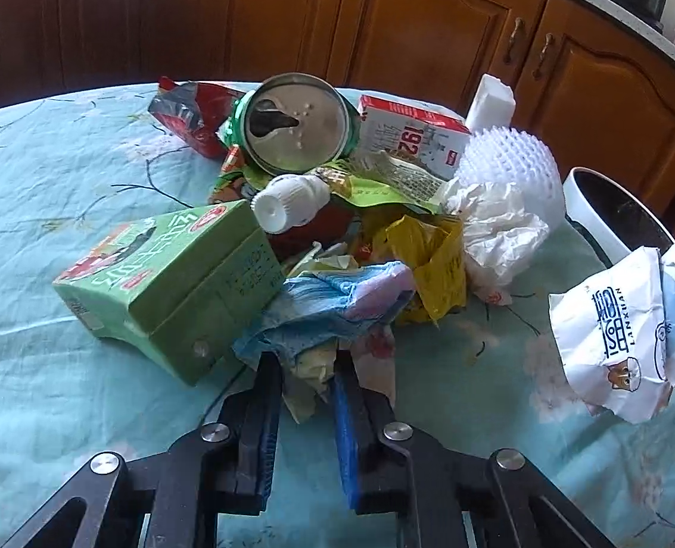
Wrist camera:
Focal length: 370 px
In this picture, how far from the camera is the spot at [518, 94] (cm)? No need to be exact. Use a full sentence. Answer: The distance between the lens and the spot at [518, 94] is 71 cm.
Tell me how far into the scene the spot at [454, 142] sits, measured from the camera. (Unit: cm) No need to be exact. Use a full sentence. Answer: The z-distance from the camera to the spot at [454, 142] is 30 cm.
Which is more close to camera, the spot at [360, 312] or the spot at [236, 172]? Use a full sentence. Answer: Of the spot at [360, 312] and the spot at [236, 172], nearest the camera position is the spot at [360, 312].
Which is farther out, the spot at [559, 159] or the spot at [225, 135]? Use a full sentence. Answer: Seen from the camera, of the spot at [559, 159] and the spot at [225, 135] the further one is the spot at [559, 159].
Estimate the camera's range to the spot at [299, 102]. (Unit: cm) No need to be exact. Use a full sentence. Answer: The photo places the spot at [299, 102] at a depth of 18 cm.
